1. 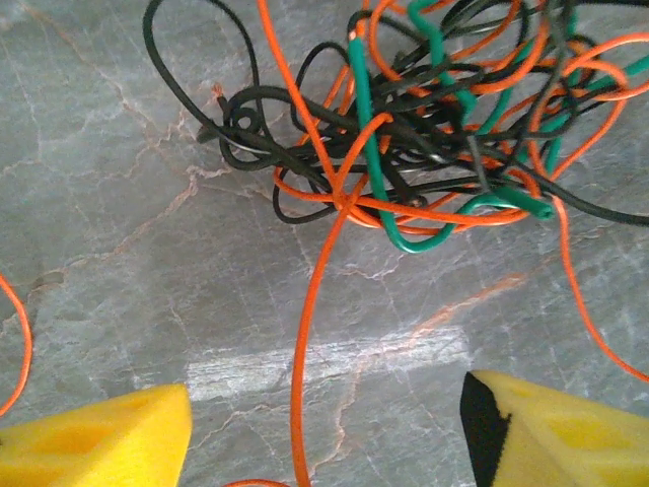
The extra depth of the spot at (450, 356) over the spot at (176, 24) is four centimetres.
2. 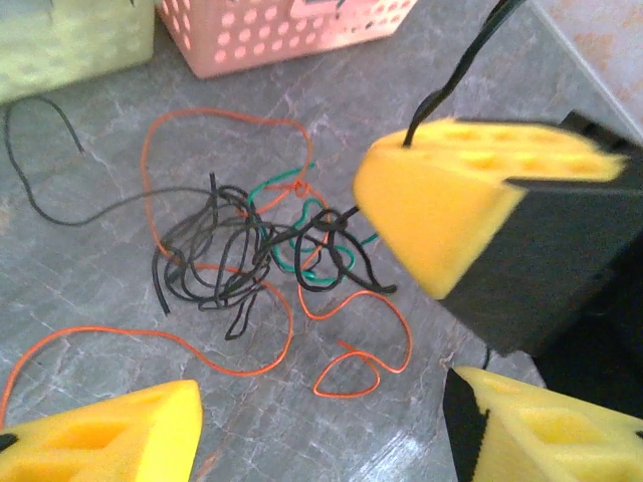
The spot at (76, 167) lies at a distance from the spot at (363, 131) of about twenty centimetres.
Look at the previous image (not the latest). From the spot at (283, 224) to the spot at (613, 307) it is fifteen centimetres.
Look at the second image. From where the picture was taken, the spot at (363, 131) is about thirty-one centimetres away.
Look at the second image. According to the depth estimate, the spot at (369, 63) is thirty-four centimetres from the camera.
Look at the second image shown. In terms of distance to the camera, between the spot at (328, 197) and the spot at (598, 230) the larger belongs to the spot at (328, 197).
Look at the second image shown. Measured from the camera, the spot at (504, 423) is six centimetres away.
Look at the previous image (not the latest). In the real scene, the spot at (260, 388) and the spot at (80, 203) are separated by nine centimetres, point to point.
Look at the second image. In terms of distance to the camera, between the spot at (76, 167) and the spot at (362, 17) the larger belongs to the spot at (362, 17).
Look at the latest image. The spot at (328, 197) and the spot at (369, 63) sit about fourteen centimetres from each other.
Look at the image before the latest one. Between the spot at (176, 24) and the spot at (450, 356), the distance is sixteen centimetres.
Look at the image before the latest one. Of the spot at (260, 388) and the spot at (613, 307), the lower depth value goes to the spot at (260, 388).
